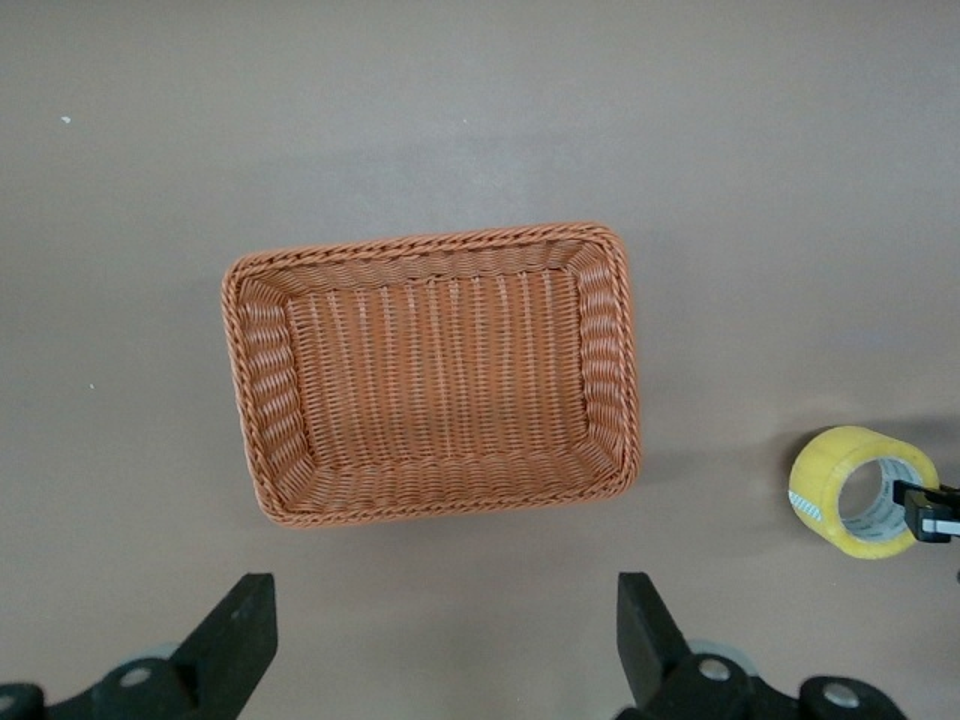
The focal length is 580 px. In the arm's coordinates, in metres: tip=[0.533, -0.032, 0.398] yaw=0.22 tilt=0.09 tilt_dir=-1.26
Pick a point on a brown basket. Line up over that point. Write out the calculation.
Brown basket: at (428, 374)
Going straight down, the gripper lands at: (470, 358)
Offset right in the image: about -0.040 m
Offset up in the image: about -0.015 m
Image right, in the arm's axes = (cos(yaw), sin(yaw)) = (cos(0.22), sin(0.22)) = (0.976, 0.218)
Image up, in the arm's axes = (-sin(yaw), cos(yaw)) = (-0.218, 0.976)
Move = offset right * image right + offset up * image up = -0.040 * (0.976, 0.218) + (-0.015) * (-0.218, 0.976) = (-0.036, -0.023) m
Goal = tip + move = (0.533, -0.032) + (-0.036, -0.023) = (0.497, -0.055) m
Distance to move = sqrt((-0.036)^2 + (-0.023)^2) = 0.043 m
Lined up before moving (within 0.02 m)? 0.043 >= 0.02, so no
